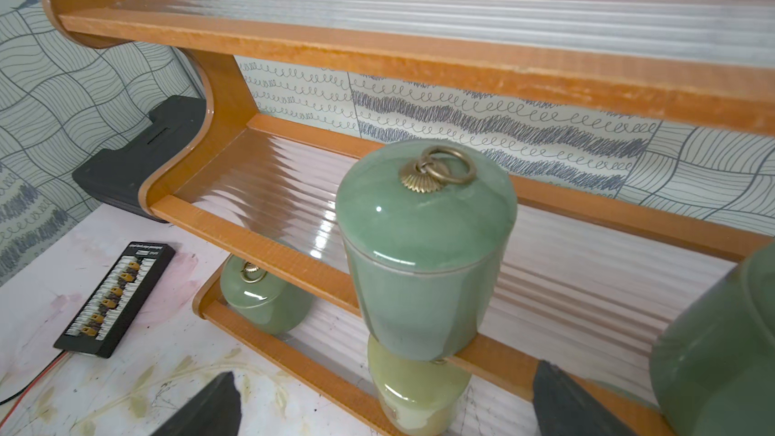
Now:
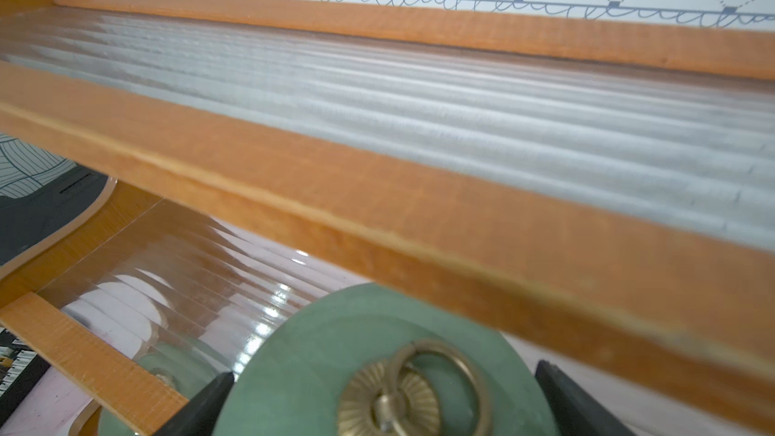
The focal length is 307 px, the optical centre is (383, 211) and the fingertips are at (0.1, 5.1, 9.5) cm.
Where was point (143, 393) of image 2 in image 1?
[260, 245]
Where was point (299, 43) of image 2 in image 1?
out of view
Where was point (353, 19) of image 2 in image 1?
out of view
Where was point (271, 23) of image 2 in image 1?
out of view
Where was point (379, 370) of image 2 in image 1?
[418, 155]
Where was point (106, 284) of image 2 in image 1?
[209, 196]
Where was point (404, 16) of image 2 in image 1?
out of view
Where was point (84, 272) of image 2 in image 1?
[199, 183]
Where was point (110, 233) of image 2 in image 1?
[210, 157]
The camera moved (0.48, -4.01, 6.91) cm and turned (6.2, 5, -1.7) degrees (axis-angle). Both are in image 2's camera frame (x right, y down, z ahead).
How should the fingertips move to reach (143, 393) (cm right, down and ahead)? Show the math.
Match in image 1: (260, 245)
Lens distortion: small
With the camera's turn undone = (260, 245) rotated by (-6.2, -5, 1.7) degrees = (224, 277)
Parallax in y = 277 - 393 = -116 px
Pixels from centre = 277 - 211 = 66 px
Depth = (focal length · move down - pixels from centre · move ahead) / parallax = (307 · (-4.01) - 66 · 6.91) / (-116) = (-1231.07 - 456.06) / (-116) = -1687.13 / (-116) = 14.5 cm
Right of the camera ≈ -11.4 cm
Down from the camera ≈ 8.0 cm
From the fingertips = (right, down, depth) - fingertips = (-11.4, 8.0, 14.5) - (0.1, 5.1, 9.5) = (-11.5, 2.9, 5.0) cm
Would the fingertips close on that exact spot? no
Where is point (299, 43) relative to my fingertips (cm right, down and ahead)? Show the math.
Match in image 1: out of view, so can't triangulate
Depth ≈ 11.3 cm
Right of the camera ≈ -3.1 cm
Down from the camera ≈ -5.8 cm
From the fingertips = (right, down, depth) - fingertips = (-3.1, -5.8, 11.3) - (0.1, 5.1, 9.5) = (-3.2, -10.9, 1.8) cm
Would the fingertips close on that exact spot? no
